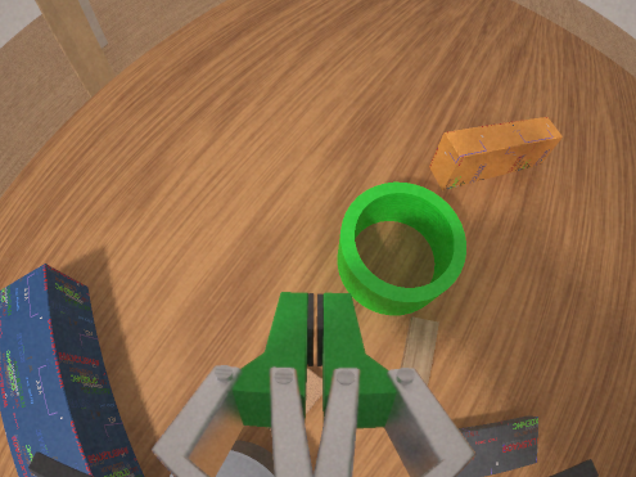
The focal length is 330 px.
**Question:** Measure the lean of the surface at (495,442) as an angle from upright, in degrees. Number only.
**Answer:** 90

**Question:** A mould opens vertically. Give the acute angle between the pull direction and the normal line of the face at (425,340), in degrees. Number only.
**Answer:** 0

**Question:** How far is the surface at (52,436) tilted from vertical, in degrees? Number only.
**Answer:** 90

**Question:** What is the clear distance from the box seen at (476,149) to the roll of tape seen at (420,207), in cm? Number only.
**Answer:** 4.4

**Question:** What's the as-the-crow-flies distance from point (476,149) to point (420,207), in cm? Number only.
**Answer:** 7.7

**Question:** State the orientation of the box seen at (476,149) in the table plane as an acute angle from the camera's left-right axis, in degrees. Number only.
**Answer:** 16

